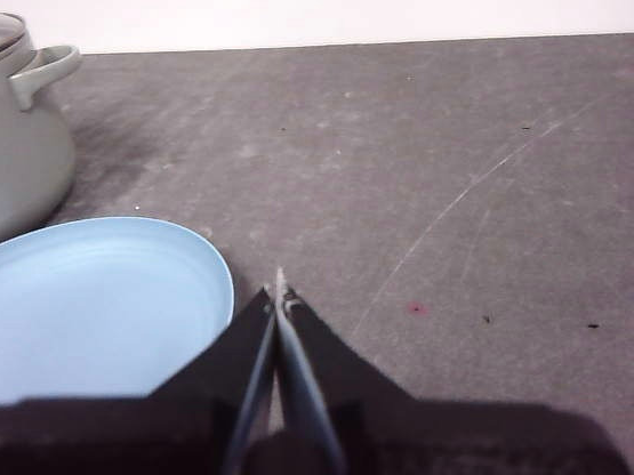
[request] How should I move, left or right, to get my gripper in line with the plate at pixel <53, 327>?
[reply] left
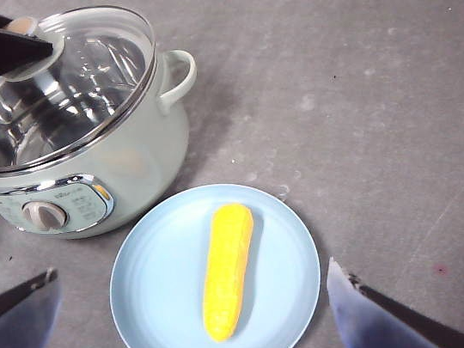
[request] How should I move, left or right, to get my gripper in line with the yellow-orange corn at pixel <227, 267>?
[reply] right
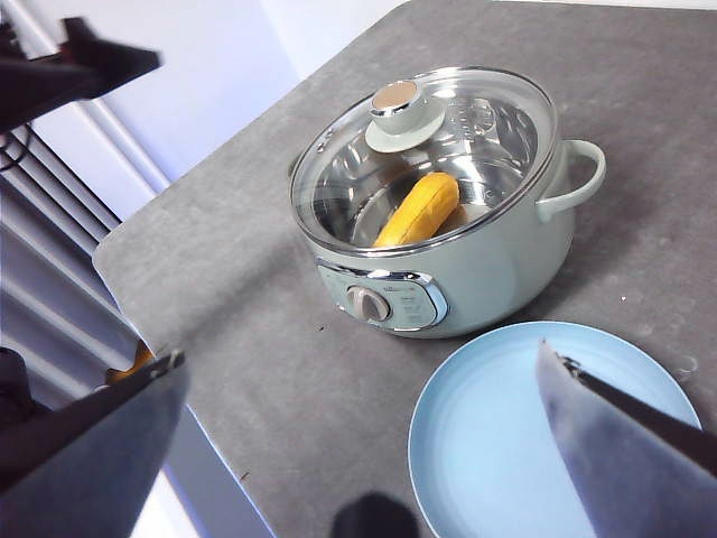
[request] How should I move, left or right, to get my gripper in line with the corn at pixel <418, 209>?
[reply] right
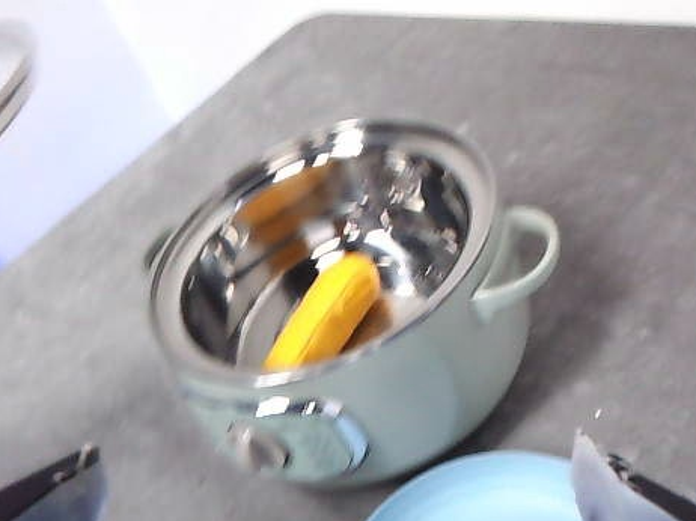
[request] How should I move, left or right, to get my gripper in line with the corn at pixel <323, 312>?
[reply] left
